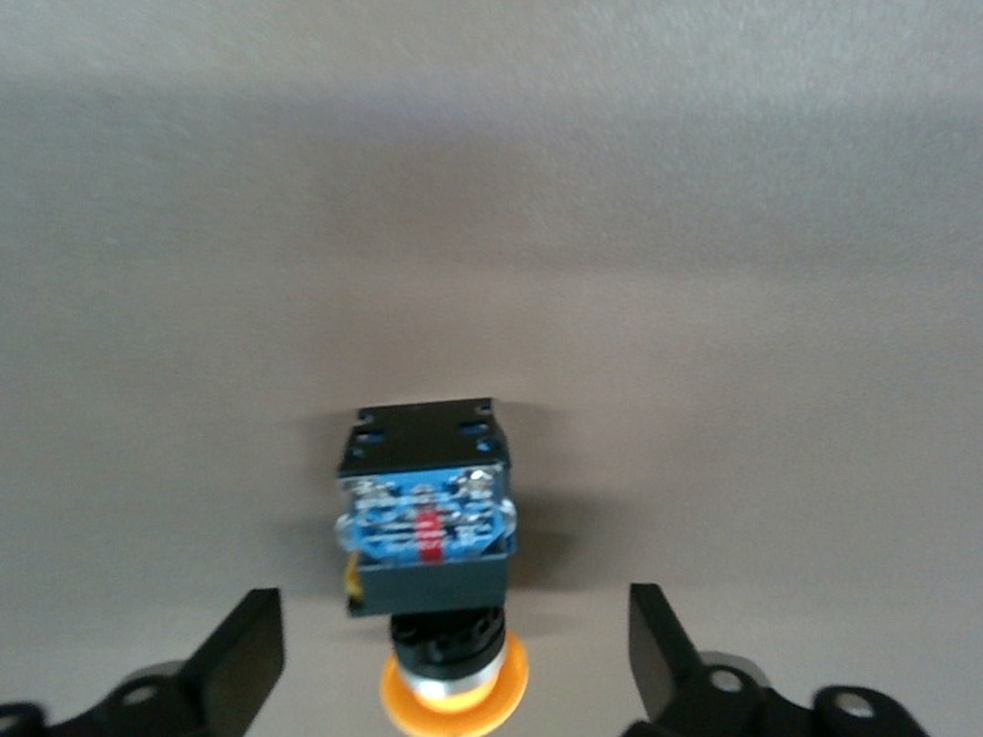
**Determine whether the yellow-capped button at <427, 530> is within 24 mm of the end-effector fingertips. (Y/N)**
N

